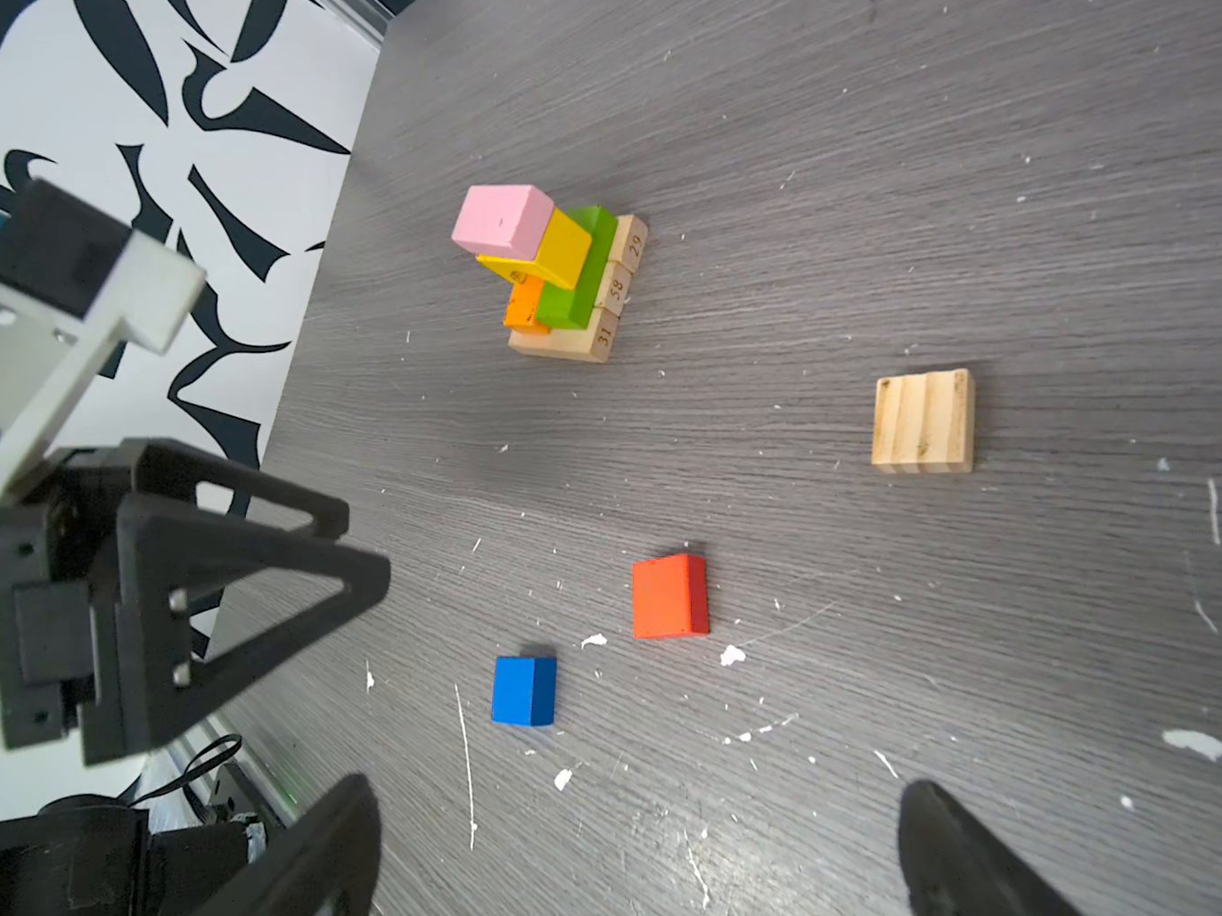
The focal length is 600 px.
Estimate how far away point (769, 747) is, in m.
0.223
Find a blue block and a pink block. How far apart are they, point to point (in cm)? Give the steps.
Blue block: pixel (522, 704), depth ≈ 29.4 cm
Pink block: pixel (504, 214), depth ≈ 29.2 cm
Gap across the image ≈ 22.4 cm
Depth gap = 29.4 - 29.2 = 0.2 cm
Total distance = √(gap across the image² + depth gap²) = √(22.4² + 0.2²) = 22.4 cm
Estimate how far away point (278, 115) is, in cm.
68.0
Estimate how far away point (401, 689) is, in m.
0.391
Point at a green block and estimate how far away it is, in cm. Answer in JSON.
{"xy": [563, 311], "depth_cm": 31.1}
